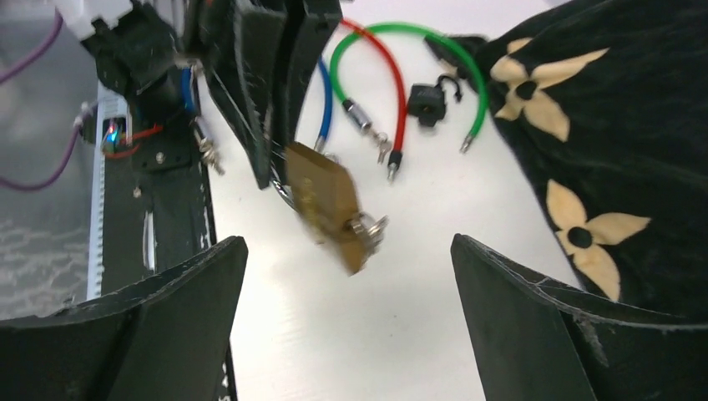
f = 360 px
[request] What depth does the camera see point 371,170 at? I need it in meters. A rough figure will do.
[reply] roughly 0.48 meters
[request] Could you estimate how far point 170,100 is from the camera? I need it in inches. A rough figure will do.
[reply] roughly 18 inches
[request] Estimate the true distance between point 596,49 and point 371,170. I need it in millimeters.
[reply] roughly 293 millimeters
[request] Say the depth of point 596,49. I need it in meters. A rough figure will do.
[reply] roughly 0.41 meters
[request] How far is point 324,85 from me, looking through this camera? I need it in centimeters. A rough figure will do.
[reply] roughly 55 centimeters
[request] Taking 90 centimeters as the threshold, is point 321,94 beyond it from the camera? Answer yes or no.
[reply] no
